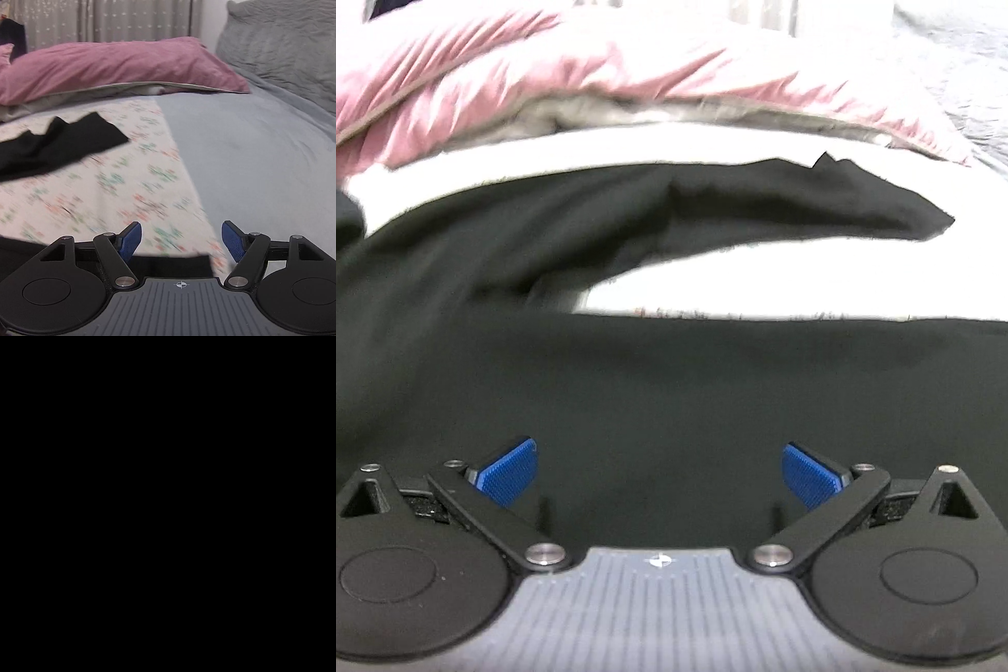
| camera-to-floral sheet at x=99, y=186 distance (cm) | 26.7 |
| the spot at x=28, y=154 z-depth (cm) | 31.4 |
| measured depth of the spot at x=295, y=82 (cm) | 59.0 |
